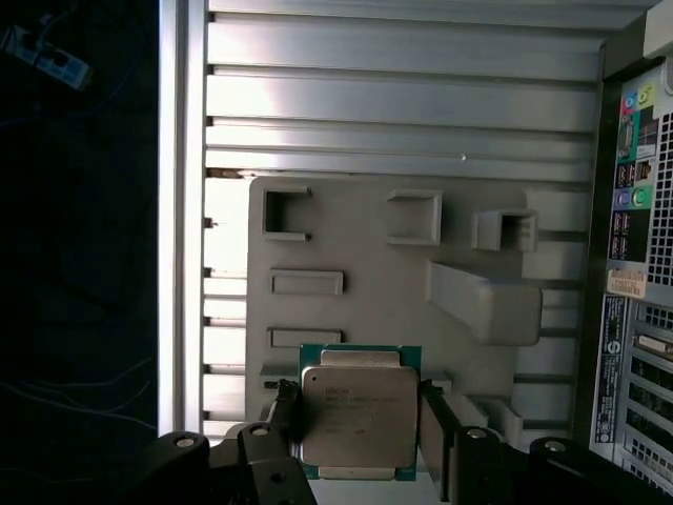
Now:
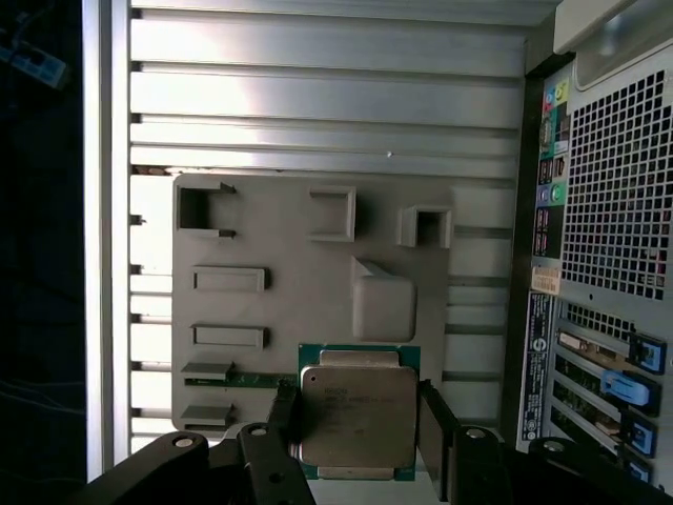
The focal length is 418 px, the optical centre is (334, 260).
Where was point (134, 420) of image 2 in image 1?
[205, 423]
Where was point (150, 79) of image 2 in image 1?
[225, 82]
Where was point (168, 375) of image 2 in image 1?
[242, 378]
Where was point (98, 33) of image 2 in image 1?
[174, 36]
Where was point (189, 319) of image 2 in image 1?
[264, 322]
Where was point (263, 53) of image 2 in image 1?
[339, 56]
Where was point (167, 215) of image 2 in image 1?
[244, 218]
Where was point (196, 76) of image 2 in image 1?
[272, 79]
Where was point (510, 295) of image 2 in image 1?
[585, 298]
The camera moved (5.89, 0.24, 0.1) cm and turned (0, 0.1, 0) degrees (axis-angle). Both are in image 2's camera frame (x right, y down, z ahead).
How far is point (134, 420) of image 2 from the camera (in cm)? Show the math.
Match in image 1: (205, 423)
Lens distortion: small
With the camera's turn undone = (205, 423) rotated by (0, -0.1, 0) degrees = (204, 423)
Disparity in x = 204 - 134 = 70 px
Pixels from centre = 204 - 334 = -130 px
Depth = (focal length * move right - pixels from centre * move ahead) / disparity = (418 * 5.89 - (-130) * 0.1) / 70 = (2462.02 - (-13)) / 70 = 2475.02 / 70 = 35.4 cm
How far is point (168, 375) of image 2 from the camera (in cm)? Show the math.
Match in image 1: (242, 378)
Lens distortion: small
With the camera's turn undone = (242, 378) rotated by (0, -0.1, 0) degrees = (241, 378)
Disparity in x = 241 - 168 = 73 px
Pixels from centre = 241 - 334 = -93 px
Depth = (focal length * move right - pixels from centre * move ahead) / disparity = (418 * 5.89 - (-93) * 0.1) / 73 = (2462.02 - (-9.3)) / 73 = 2471.32 / 73 = 33.9 cm
